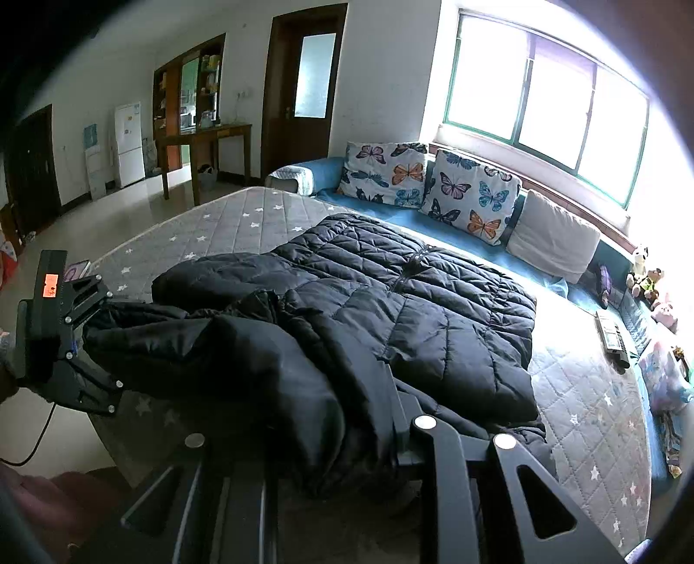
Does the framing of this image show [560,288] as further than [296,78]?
No

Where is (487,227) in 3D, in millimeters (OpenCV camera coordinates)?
(825, -424, 1384)

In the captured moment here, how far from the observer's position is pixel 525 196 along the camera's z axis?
4.351 ft

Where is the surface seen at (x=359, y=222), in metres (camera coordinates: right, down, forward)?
(0.024, -0.148, 0.503)

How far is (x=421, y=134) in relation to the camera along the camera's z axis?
1522mm

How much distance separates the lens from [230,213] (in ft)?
1.859

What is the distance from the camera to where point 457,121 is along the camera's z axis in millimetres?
1847

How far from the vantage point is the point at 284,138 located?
2.348 m

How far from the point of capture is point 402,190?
5.037 feet

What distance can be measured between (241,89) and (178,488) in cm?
307.7

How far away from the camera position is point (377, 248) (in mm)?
429

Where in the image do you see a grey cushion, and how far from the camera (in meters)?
[551, 237], 1.264 meters

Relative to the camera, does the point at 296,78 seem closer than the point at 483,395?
No

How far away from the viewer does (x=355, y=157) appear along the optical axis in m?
1.583

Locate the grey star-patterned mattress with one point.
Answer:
[226,226]

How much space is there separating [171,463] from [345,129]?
7.089ft

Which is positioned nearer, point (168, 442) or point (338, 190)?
point (168, 442)

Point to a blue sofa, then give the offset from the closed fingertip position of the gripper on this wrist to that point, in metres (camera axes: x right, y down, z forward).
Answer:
(391, 213), offset (0.249, -0.528, 1.335)

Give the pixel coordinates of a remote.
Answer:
(612, 334)

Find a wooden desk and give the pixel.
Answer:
(208,139)

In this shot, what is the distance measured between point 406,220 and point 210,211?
109.6 centimetres

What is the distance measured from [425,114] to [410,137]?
210 millimetres

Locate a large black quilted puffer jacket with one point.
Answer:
(412, 300)
